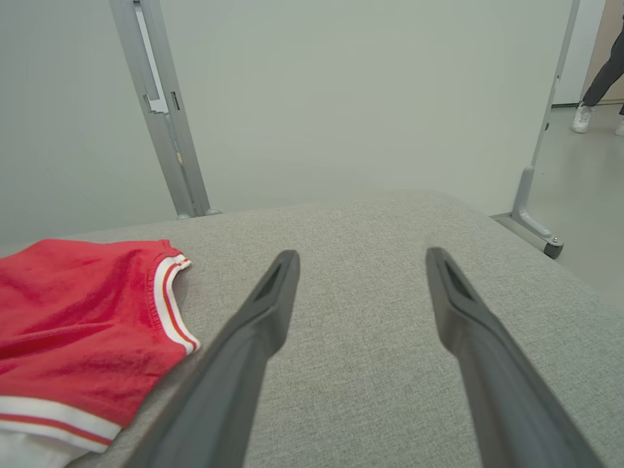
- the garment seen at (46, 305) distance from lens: 26.4 cm
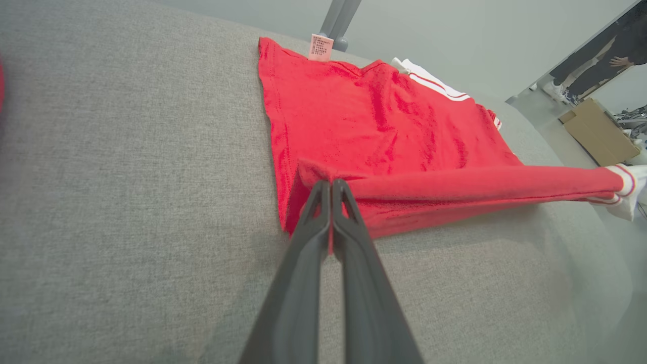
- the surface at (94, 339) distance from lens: 11.6 cm
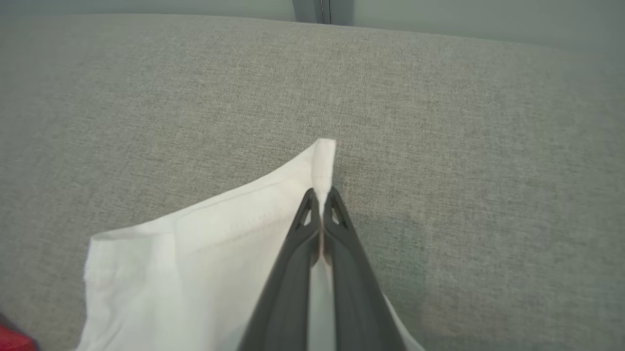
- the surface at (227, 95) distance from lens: 13.7 cm
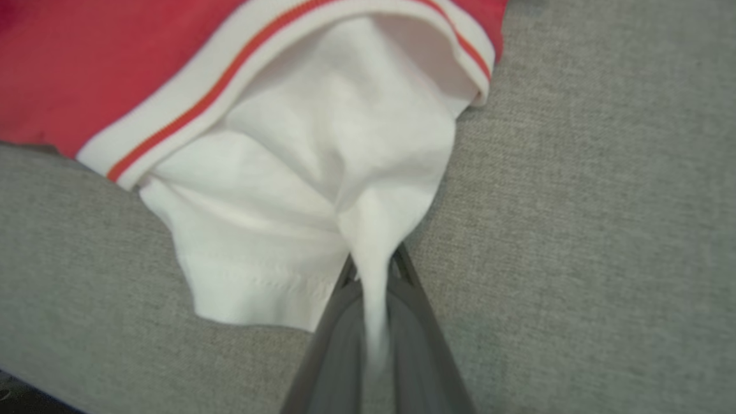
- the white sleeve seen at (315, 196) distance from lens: 9.2 cm
